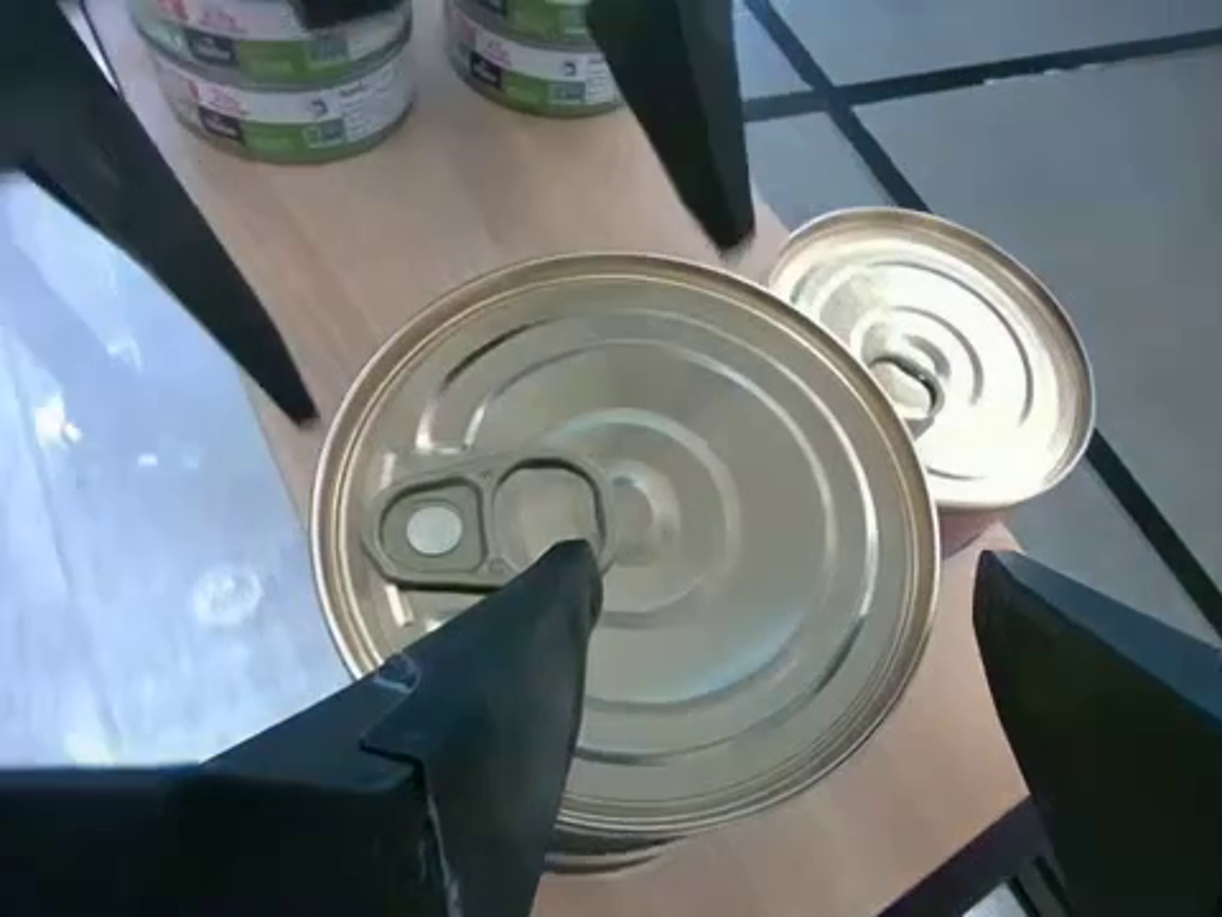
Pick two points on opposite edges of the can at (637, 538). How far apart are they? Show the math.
True span ≈ 8.6 cm
Edges: (386, 344), (877, 724)
Apparent span = √((877 − 386)² + (724 − 344)²) = 621 px
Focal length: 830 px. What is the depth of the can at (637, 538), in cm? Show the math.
Distance = focal length × true span / apparent span = 830 × 8.6 / 621 = 11.5 cm
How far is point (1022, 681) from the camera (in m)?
0.094
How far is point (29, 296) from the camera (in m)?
0.332
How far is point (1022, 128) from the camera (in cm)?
174.7
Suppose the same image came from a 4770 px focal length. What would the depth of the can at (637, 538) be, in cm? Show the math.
Distance = focal length × true span / apparent span = 4770 × 8.6 / 621 = 66.1 cm
